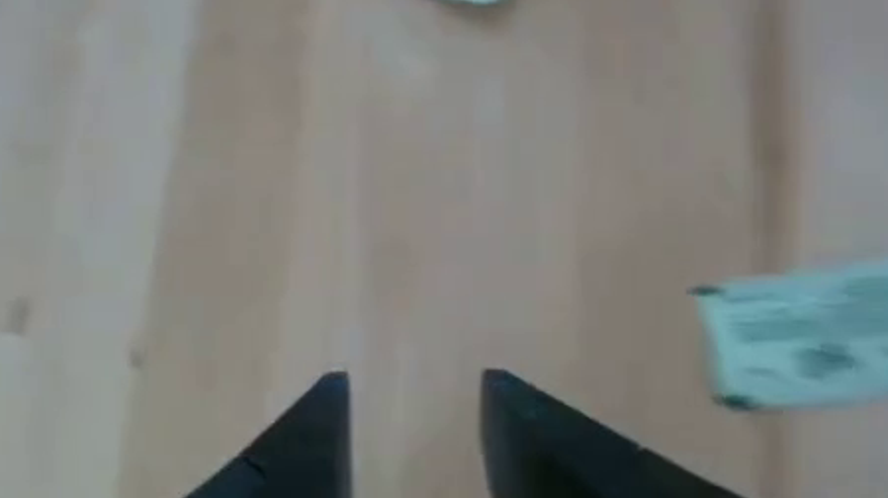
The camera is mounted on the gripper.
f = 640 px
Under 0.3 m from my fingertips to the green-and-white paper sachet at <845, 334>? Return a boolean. True
